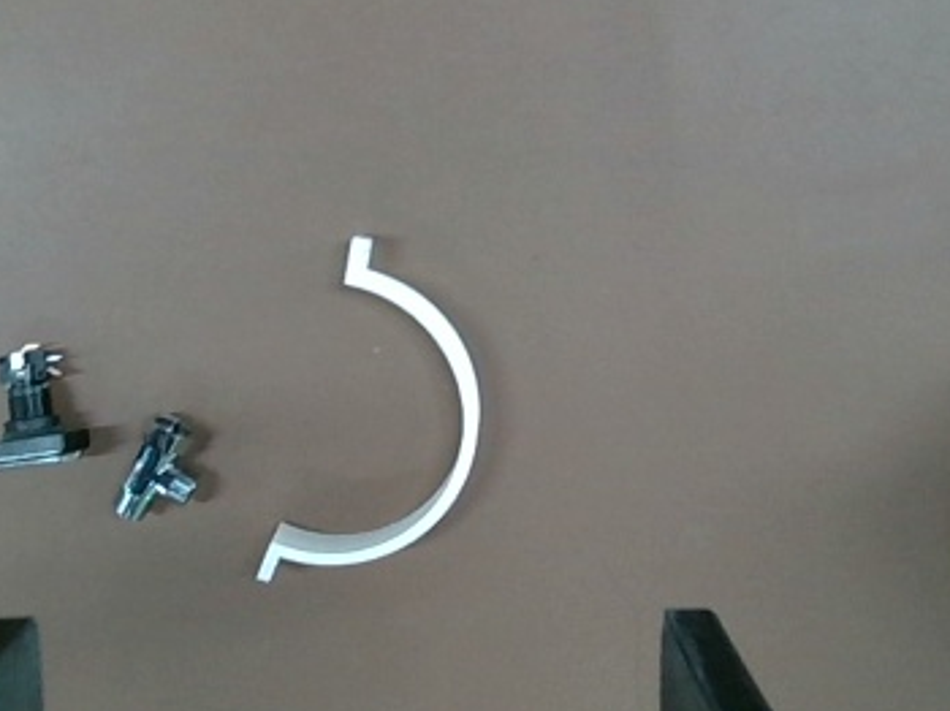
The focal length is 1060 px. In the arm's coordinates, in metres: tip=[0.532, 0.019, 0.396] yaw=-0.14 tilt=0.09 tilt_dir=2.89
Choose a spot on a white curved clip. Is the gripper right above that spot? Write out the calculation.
White curved clip: pixel (291, 546)
Spot straight below the gripper: (476, 296)
Error right in the image ≈ -0.102 m
Error up in the image ≈ -0.137 m
Image right, in the arm's axes = (cos(yaw), sin(yaw)) = (cos(-0.14), sin(-0.14)) = (0.990, -0.140)
Image up, in the arm's axes = (-sin(yaw), cos(yaw)) = (0.140, 0.990)
Move = error right × image right + error up × image up = -0.102 × (0.990, -0.140) + (-0.137) × (0.140, 0.990) = (-0.120, -0.121) m
Goal = tip + move = (0.532, 0.019) + (-0.120, -0.121) = (0.412, -0.102) m
Length of the move = √((-0.120)² + (-0.121)²) = 0.170 m
Lined up (within 0.02 m)? 0.170 ≥ 0.02, so no
